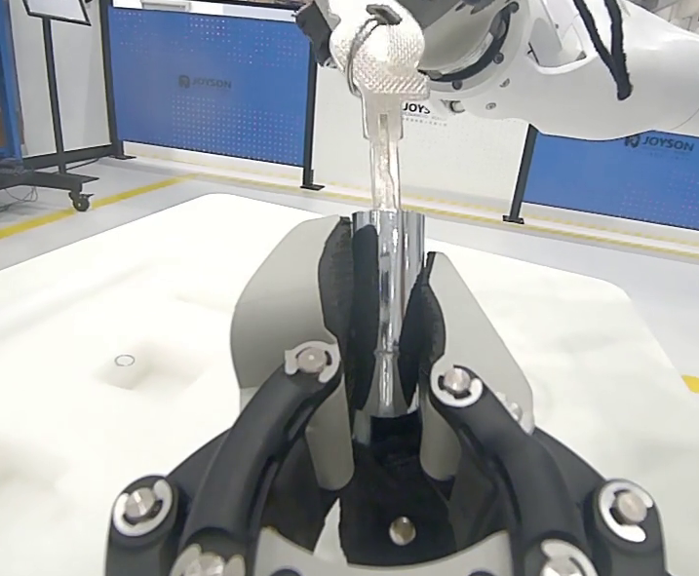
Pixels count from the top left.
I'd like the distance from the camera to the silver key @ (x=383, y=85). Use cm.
11.3
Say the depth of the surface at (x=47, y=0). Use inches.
93.8
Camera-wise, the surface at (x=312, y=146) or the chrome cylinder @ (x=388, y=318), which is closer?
chrome cylinder @ (x=388, y=318)
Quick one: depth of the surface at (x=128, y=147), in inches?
139.8
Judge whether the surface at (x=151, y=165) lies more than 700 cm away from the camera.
No.
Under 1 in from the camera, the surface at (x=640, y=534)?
No.
